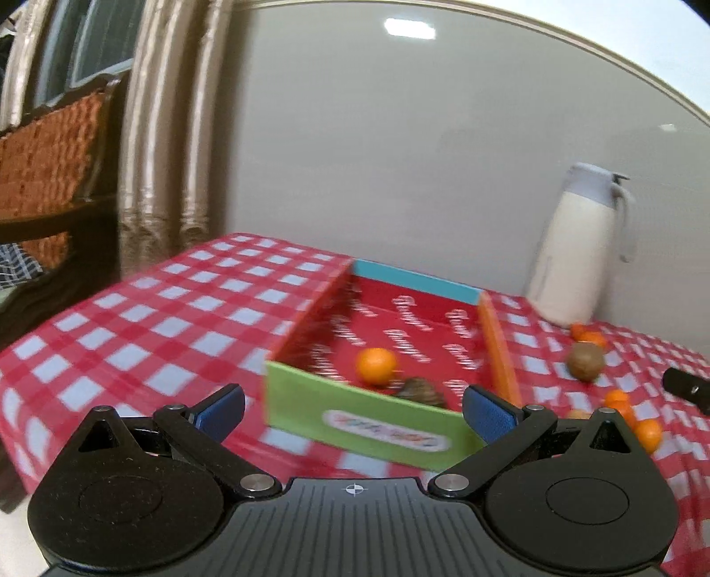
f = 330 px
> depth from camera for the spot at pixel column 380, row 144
22.3 inches.
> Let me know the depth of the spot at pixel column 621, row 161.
17.4 inches.
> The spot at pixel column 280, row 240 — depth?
25.0 inches.
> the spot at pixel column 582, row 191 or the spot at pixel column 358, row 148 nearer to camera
The spot at pixel column 582, row 191.
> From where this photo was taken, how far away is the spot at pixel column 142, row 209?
22.0 inches.
